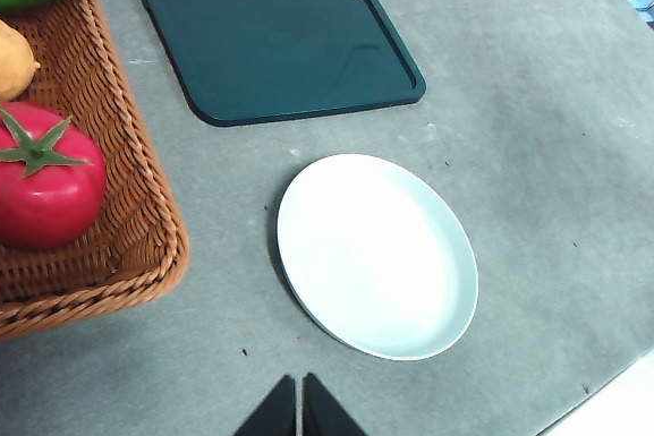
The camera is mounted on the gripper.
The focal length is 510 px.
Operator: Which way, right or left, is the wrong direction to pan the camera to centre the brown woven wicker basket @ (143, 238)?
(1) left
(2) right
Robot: 2
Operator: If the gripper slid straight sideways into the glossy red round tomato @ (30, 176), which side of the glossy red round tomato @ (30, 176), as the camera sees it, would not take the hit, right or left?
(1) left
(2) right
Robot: 1
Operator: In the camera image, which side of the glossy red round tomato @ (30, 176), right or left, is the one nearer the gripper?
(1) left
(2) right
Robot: 2
